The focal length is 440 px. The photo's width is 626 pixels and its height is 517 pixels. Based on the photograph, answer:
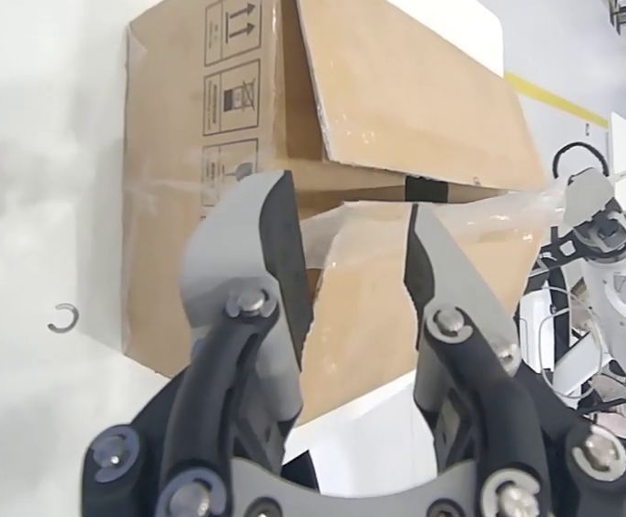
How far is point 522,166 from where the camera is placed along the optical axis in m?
0.35

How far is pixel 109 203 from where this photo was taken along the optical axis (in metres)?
0.31

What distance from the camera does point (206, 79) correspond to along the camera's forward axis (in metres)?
0.23

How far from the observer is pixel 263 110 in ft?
0.66

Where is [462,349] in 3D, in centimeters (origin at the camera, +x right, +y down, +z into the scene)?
(2.9, 1.8, 8.3)

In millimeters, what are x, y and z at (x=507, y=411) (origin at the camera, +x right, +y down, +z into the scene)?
(32, 26, 72)

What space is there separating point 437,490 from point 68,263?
293 mm

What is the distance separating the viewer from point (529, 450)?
0.07 metres

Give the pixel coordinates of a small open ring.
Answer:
(61, 318)

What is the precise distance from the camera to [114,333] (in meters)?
0.32

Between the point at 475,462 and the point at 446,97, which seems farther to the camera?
the point at 446,97

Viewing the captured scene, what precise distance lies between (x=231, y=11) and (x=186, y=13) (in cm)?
4.8

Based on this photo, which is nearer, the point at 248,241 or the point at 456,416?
the point at 456,416

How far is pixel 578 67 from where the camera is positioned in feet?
11.13

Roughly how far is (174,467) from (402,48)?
0.816ft

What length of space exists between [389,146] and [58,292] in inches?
9.09

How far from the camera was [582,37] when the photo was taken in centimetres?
345.0

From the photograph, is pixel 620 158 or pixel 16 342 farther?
pixel 620 158
